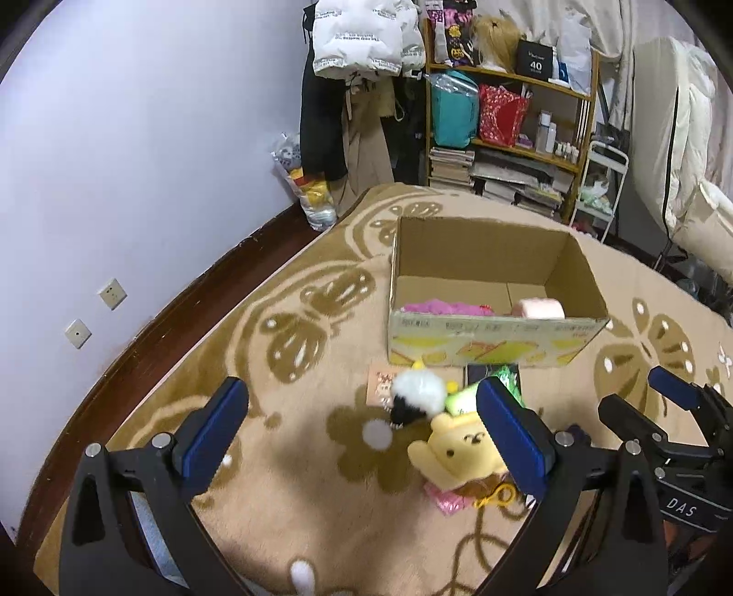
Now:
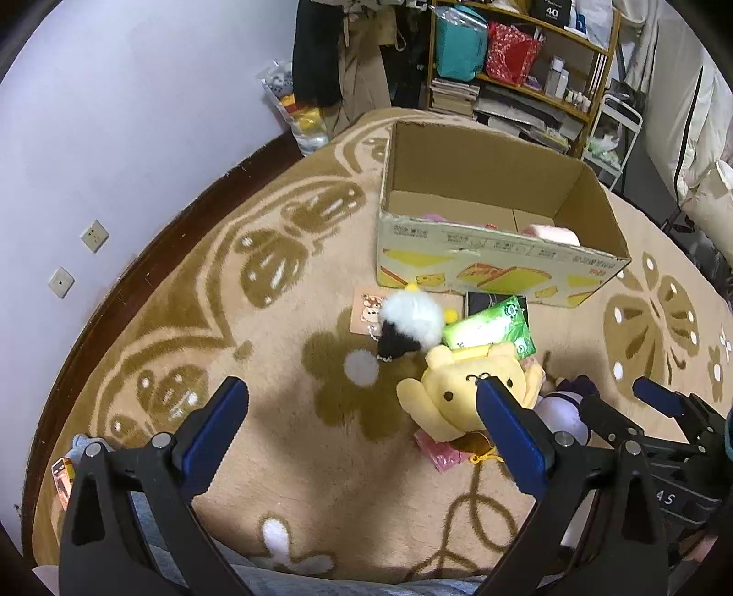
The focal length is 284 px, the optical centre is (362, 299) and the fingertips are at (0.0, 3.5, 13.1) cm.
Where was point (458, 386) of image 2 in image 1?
[458, 445]
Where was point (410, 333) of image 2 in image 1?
[417, 405]
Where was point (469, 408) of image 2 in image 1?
[468, 462]
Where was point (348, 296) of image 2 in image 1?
[364, 374]
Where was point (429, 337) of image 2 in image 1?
[433, 408]
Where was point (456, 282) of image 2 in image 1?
[456, 358]
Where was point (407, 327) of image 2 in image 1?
[414, 400]
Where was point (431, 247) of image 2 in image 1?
[433, 333]
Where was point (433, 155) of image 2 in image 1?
[433, 245]
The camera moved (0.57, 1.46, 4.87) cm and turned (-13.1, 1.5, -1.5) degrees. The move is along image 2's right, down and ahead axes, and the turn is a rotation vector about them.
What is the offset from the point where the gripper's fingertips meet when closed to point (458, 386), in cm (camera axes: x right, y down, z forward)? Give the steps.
In image 1: (458, 445)
Lens distortion: too large to triangulate
Estimated depth ≈ 17.5 cm
Right of the camera ≈ 6.4 cm
Down from the camera ≈ 5.8 cm
Offset = (right, down, depth) - fingertips = (6.4, 5.8, 17.5) - (0.0, 3.5, 13.1) = (6.4, 2.3, 4.4) cm
Would the fingertips close on that exact spot? no
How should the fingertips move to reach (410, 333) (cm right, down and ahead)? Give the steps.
In image 1: (417, 405)
Lens distortion: small
Corrected for the turn = (417, 405) rotated by (13.1, -1.5, 1.5) degrees = (405, 337)
Shift in x = 405 - 410 = -5 px, too small to triangulate
Estimated depth ≈ 22.1 cm
Right of the camera = (x - centre x) × depth / focal length = (410 - 362) × 22.1 / 284 = 3.7 cm
Down from the camera = (y - centre y) × depth / focal length = (333 - 299) × 22.1 / 284 = 2.6 cm
Offset = (right, down, depth) - fingertips = (3.7, 2.6, 22.1) - (0.0, 3.5, 13.1) = (3.7, -0.9, 9.0) cm
Would the fingertips close on that exact spot? no
